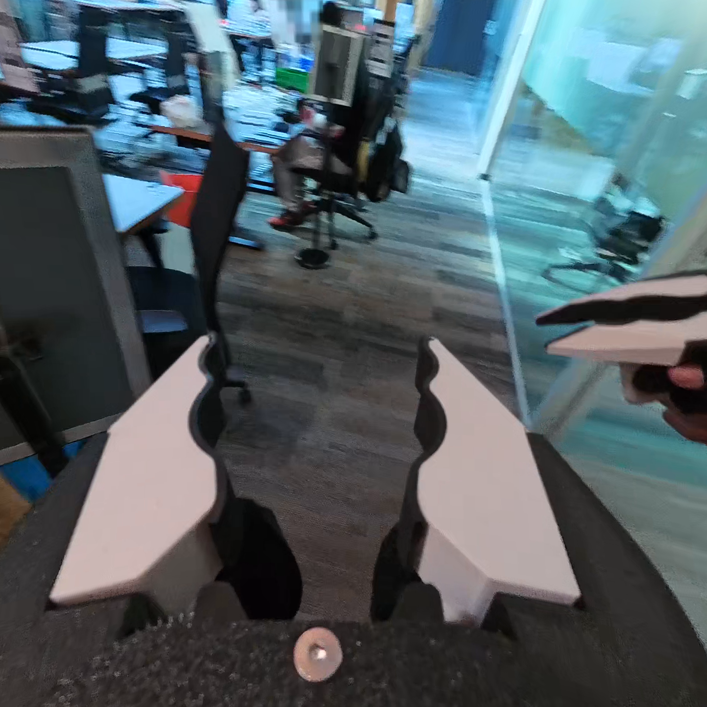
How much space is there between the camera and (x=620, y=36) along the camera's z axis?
6.467 feet

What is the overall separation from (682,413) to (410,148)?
5.661m

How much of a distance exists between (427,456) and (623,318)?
0.828 feet

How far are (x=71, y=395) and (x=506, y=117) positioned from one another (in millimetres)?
4845

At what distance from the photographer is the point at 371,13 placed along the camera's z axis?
127.85 inches

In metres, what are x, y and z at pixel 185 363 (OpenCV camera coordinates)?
(-0.049, 0.003, 0.111)

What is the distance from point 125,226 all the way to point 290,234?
6.228 feet

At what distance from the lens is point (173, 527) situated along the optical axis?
0.213ft

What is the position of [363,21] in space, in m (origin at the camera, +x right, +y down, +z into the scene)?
(0.041, -2.227, 2.850)

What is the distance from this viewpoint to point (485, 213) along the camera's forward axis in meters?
3.846

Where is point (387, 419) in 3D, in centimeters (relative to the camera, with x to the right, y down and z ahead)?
(13.9, 29.8, 173.2)

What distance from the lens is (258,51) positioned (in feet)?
11.586

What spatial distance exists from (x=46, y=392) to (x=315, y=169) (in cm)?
253.0

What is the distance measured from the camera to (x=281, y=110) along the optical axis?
110.01 inches

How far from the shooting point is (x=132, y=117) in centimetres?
353.5

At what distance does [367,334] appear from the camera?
217.2 cm

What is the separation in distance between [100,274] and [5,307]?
78mm

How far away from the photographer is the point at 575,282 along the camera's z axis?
9.630ft
